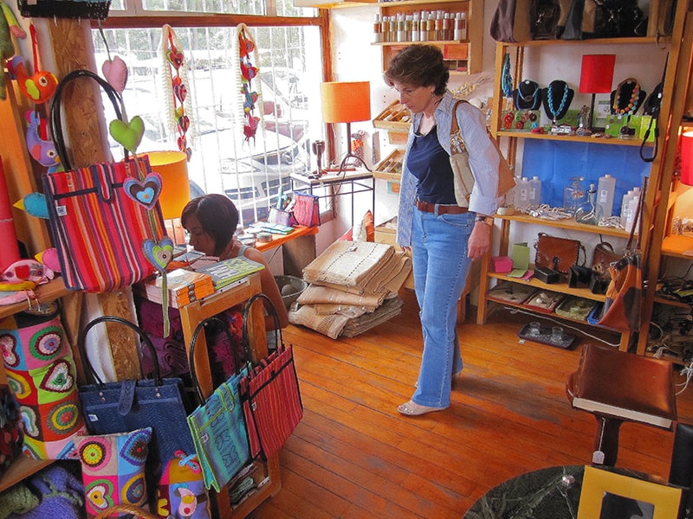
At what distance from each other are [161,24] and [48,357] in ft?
6.72

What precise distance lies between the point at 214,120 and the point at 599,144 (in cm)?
220

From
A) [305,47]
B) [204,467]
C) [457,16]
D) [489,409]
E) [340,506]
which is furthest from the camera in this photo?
[305,47]

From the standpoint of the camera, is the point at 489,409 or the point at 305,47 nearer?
the point at 489,409

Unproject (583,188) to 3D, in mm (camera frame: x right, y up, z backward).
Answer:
(1342, 405, -3477)

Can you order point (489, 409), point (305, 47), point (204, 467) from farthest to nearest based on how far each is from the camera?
1. point (305, 47)
2. point (489, 409)
3. point (204, 467)

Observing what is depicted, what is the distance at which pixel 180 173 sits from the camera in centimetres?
274

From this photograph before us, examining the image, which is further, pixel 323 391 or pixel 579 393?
pixel 323 391

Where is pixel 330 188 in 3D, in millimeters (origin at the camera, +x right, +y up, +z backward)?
(-118, 525, -4508)

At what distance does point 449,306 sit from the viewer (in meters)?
2.62

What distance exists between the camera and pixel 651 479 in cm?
123

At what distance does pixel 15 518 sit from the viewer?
186 centimetres

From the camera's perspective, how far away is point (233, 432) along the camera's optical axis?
192 cm

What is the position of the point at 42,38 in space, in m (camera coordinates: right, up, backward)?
(-0.81, 0.59, -1.62)

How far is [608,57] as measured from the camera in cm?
305

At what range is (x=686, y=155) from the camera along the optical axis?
2.71m

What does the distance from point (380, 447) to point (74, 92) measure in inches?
71.6

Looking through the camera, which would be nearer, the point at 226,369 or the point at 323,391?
the point at 226,369

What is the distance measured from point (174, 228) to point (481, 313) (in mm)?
1868

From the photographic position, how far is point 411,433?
8.91ft

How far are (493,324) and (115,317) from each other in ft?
8.26

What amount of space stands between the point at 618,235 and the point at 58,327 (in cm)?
261

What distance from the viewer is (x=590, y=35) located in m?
2.95
